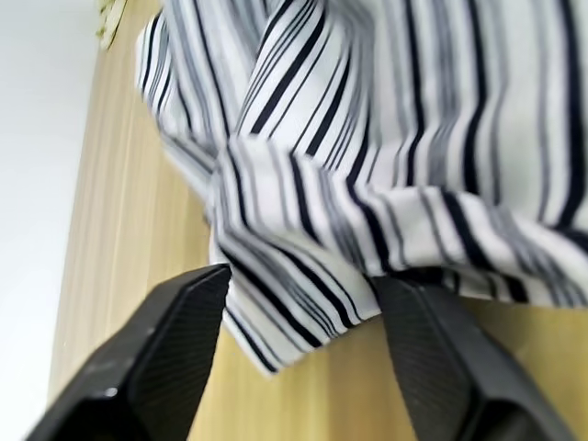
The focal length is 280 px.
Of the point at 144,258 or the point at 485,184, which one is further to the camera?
the point at 144,258

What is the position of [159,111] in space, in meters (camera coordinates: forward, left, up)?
(0.155, 0.077, 0.071)

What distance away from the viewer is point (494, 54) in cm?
7.8

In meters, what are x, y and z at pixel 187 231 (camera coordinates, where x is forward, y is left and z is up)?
(0.214, 0.085, 0.006)

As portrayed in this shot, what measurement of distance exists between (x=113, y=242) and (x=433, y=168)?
386 millimetres

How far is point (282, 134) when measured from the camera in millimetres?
105

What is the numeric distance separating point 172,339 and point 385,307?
5.7 centimetres

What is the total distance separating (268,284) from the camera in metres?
0.11

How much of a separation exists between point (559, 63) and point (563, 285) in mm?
55

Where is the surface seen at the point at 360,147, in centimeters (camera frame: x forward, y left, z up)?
(10.0, -2.2, 3.4)

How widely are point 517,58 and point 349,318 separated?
0.306 ft

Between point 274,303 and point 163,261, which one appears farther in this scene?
point 163,261

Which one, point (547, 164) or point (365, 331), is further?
point (365, 331)

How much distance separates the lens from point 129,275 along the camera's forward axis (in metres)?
0.30

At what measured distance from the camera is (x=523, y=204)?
7.2 centimetres

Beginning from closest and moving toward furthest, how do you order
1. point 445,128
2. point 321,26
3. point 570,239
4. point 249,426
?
point 570,239
point 445,128
point 321,26
point 249,426

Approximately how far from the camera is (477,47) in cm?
8.0

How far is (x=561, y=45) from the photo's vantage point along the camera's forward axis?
68mm

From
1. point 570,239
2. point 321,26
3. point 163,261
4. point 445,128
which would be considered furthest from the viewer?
point 163,261

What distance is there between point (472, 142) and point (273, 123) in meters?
0.07

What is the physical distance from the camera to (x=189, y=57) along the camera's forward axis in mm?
140

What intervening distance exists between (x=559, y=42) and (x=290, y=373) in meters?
0.14

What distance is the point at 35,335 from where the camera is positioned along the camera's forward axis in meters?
0.56
